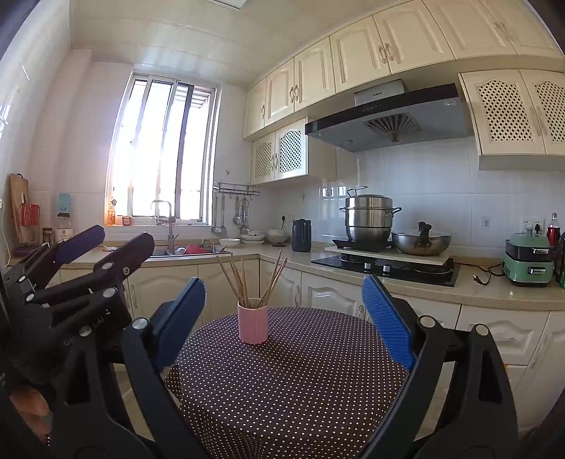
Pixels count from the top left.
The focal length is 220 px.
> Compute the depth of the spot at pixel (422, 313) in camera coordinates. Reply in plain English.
About 0.6 metres from the camera.
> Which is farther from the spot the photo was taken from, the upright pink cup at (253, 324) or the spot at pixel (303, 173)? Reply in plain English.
The spot at pixel (303, 173), I'd say.
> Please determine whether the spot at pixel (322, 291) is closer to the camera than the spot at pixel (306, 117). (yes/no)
yes
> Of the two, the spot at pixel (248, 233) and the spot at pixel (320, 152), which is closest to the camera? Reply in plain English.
The spot at pixel (320, 152), it seems.
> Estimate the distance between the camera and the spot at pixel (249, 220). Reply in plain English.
It's 2.0 metres away.
